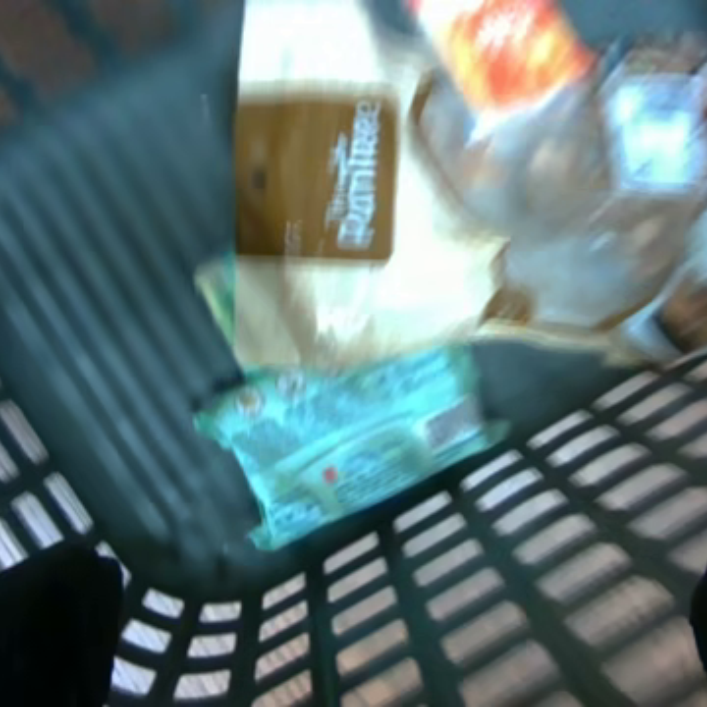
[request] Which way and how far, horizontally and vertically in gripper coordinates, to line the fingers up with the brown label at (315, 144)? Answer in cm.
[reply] left: 3.4 centimetres and up: 3.7 centimetres
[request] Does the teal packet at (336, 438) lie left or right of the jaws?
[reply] left
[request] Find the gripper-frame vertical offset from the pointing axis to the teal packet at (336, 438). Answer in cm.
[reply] down: 8.2 centimetres
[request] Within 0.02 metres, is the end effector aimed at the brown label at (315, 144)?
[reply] no
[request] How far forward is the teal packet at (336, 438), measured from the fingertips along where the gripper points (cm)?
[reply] 16.2 centimetres
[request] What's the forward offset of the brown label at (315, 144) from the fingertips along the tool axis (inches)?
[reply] 7.4 inches
